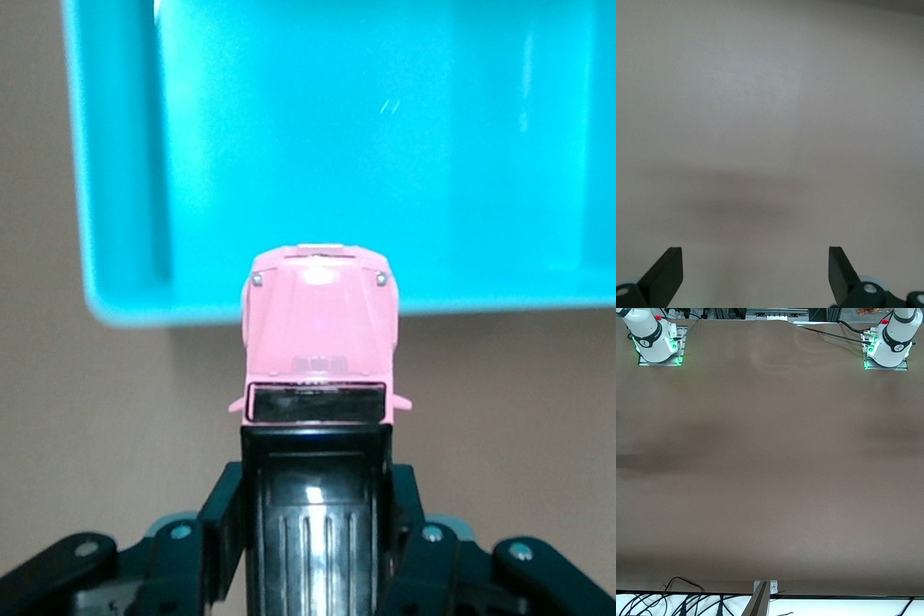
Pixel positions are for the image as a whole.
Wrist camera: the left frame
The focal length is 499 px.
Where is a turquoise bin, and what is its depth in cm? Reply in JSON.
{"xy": [121, 168], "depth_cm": 23.9}
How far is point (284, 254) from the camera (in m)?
0.165
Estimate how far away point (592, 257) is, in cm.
36.2
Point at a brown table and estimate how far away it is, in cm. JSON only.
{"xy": [18, 424], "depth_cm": 30.2}
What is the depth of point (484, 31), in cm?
33.8
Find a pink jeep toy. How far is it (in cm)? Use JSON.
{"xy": [321, 328], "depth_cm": 16.2}
